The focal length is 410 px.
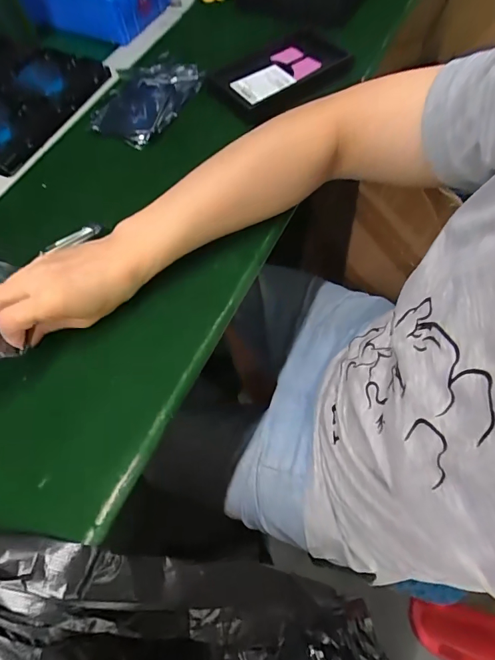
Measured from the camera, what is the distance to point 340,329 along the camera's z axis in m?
0.592

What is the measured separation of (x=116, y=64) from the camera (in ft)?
2.079

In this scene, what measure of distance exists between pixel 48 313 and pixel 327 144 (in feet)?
0.881

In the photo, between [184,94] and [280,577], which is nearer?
[280,577]

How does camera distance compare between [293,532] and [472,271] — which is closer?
[472,271]

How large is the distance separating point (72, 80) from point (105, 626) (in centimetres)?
70.0

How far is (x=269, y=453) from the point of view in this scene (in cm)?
54.9

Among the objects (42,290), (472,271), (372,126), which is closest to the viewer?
(472,271)

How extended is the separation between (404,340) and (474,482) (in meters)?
0.118

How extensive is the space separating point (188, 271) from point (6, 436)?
208 millimetres

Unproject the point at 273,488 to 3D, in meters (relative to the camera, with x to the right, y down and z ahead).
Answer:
(0.034, 0.204, 0.528)

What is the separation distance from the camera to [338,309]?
61.6cm

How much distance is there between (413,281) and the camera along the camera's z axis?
0.332 m

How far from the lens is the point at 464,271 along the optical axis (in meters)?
0.272

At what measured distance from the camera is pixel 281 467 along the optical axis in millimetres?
531

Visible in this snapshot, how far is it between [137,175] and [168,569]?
432 millimetres

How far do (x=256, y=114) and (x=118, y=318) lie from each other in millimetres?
287

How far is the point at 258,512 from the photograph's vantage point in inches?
21.19

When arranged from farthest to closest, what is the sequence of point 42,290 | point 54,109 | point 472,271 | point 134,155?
point 54,109, point 134,155, point 42,290, point 472,271

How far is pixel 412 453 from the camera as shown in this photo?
0.934ft

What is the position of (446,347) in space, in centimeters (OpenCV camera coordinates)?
(13.6, 1.2, 27.9)

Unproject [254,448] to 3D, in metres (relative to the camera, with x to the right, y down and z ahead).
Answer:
(0.010, 0.162, 0.559)
